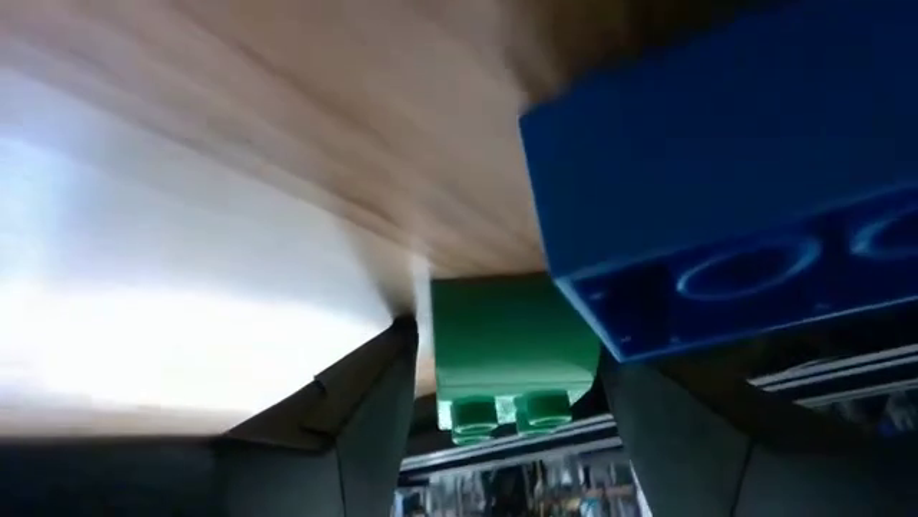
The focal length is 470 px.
- If someone accidentally deleted half the image and the bigger blue block at [732, 216] survived, which half went, right or left?
= left
- With y pointing up, when moving the mouse from the bigger blue block at [732, 216] to the small green block at [509, 352], is the vertical offset positive or negative?
= negative
- If the image is revealed gradually from the bottom up, which of the small green block at [509, 352] or the bigger blue block at [732, 216] appears last?
= the bigger blue block
- If I nudge the small green block at [509, 352] away from the bigger blue block at [732, 216], which way does it travel in the photo, right or left?
= left
- If they were matching objects, which would take up fewer pixels in this wrist-camera shot, the small green block at [509, 352] or the bigger blue block at [732, 216]?
= the small green block
